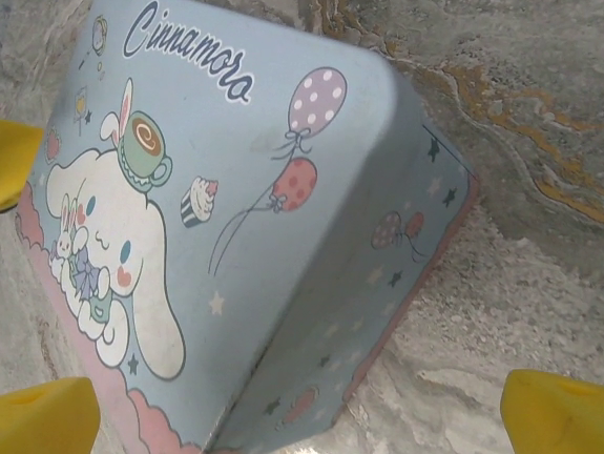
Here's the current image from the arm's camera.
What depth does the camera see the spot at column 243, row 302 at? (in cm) 10.0
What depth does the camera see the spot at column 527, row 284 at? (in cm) 13.0
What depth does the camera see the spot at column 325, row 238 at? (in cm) 9.1
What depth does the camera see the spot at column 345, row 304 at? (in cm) 11.3
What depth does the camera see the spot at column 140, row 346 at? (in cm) 12.2
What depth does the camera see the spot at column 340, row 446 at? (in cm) 15.8
